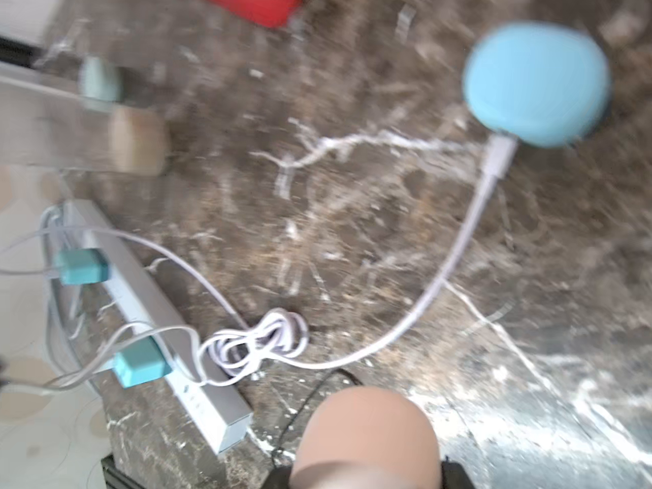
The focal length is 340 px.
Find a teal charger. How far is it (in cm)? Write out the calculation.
Location: (538, 74)
Endpoints: (469, 56), (605, 106)
Size in the image = sqrt((605 - 469)^2 + (106 - 56)^2) = 145 px
Actual size ≈ 6.1 cm
Distance = focal length * actual size / size in the image = 340 * 6.1 / 145 = 14.3 cm
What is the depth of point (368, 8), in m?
0.211
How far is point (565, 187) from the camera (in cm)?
16.4
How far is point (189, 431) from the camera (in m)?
0.445
